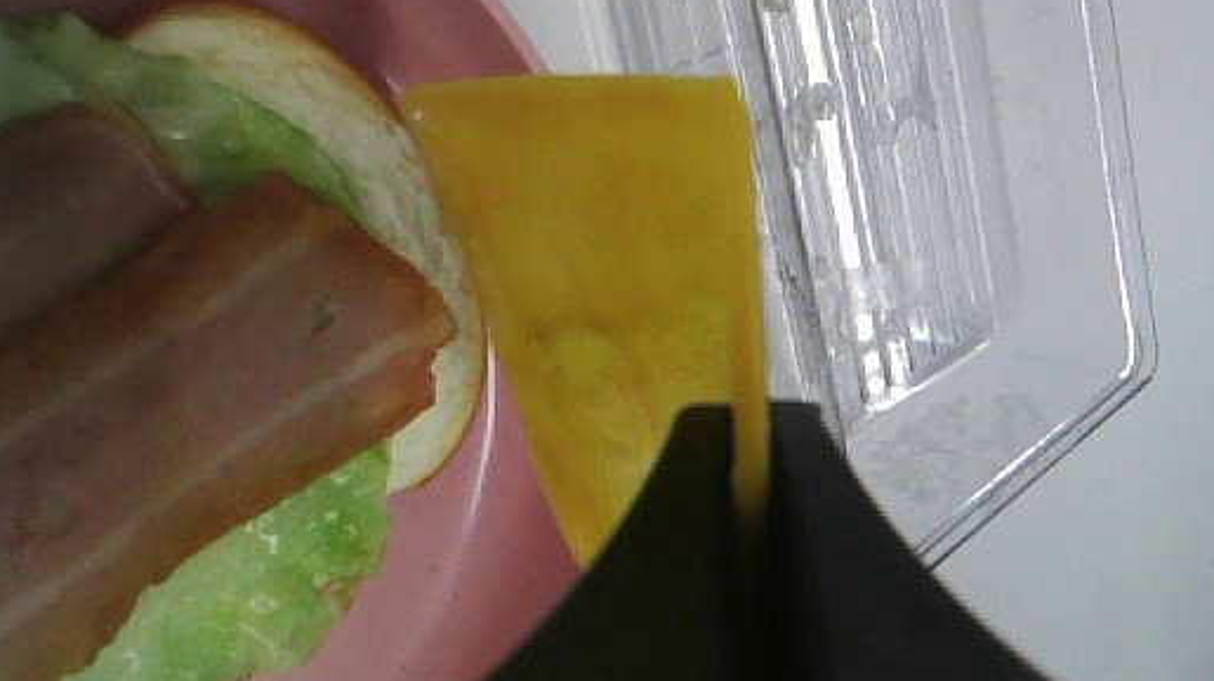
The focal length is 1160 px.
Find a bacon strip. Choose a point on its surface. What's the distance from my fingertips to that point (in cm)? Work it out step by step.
Where the fingertips would meet: pixel (739, 487), depth ≈ 12.1 cm
Bacon strip: pixel (260, 345), depth ≈ 17.8 cm
Forward = object depth − fingertip depth = 17.8 − 12.1 = 5.7 cm
Right of the fingertips ≈ -7.3 cm
Down from the fingertips ≈ -0.7 cm
Distance = √(forward² + right² + down²) = √(5.7² + (-7.3)² + (-0.7)²) = 9.3 cm
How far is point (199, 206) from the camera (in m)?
0.175
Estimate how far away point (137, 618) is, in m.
0.173
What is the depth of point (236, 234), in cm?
17.6
